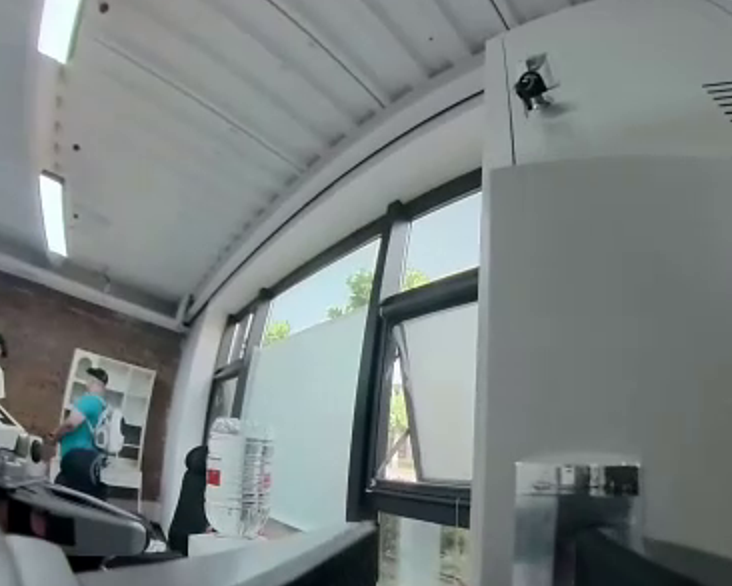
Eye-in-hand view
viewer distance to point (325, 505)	135.1 cm
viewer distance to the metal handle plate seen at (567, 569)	8.0 cm
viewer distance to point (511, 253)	19.6 cm
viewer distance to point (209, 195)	237.3 cm
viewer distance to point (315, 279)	236.0 cm
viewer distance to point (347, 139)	180.4 cm
